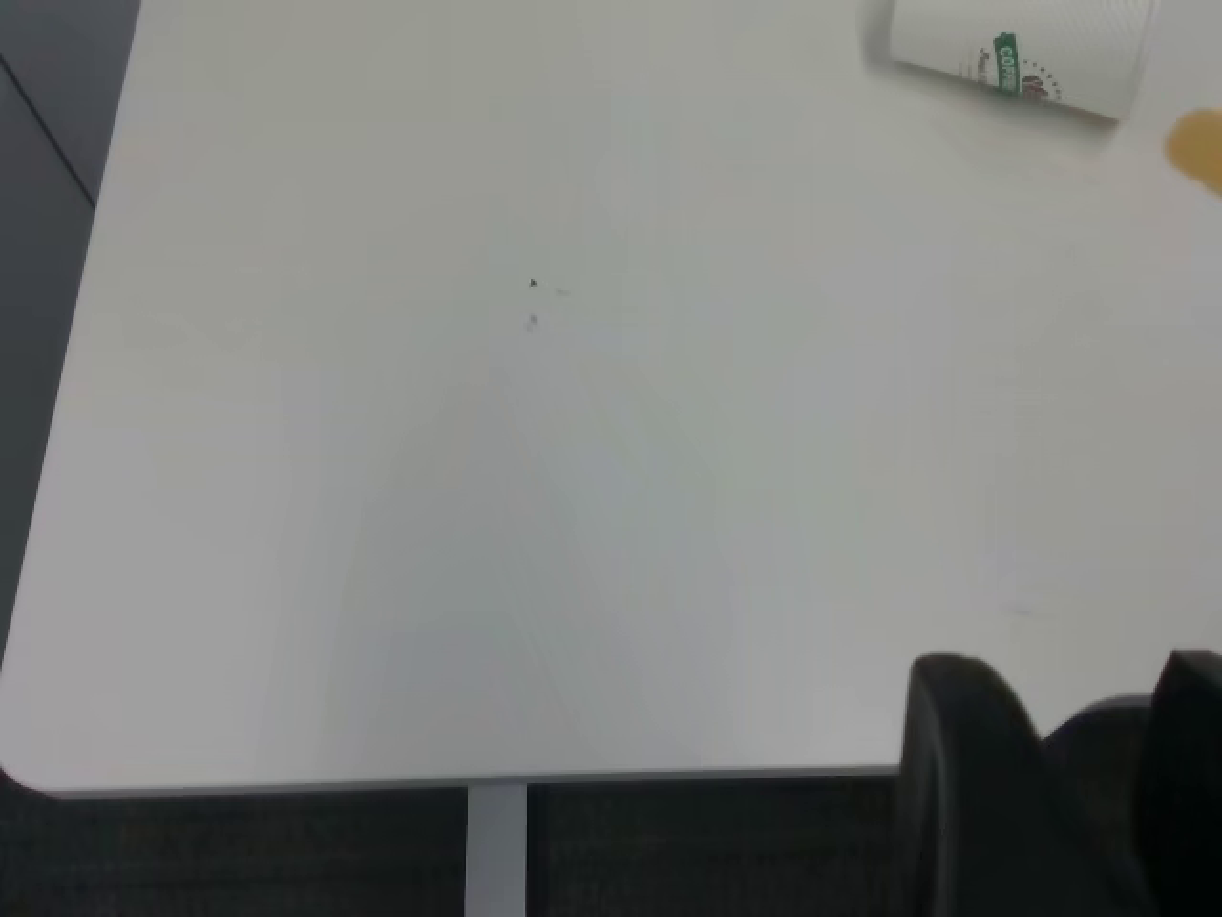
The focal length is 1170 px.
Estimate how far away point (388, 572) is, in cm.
50.6
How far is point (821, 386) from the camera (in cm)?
54.3
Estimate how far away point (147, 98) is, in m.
0.625
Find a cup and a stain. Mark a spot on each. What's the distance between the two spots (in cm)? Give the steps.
Cup: pixel (1062, 52), depth ≈ 57.7 cm
Stain: pixel (1194, 142), depth ≈ 60.1 cm
Gap across the image ≈ 8.5 cm
Depth gap = 60.1 - 57.7 = 2.4 cm
Total distance = sqrt(gap across the image^2 + depth gap^2) = sqrt(8.5^2 + 2.4^2) = 8.8 cm
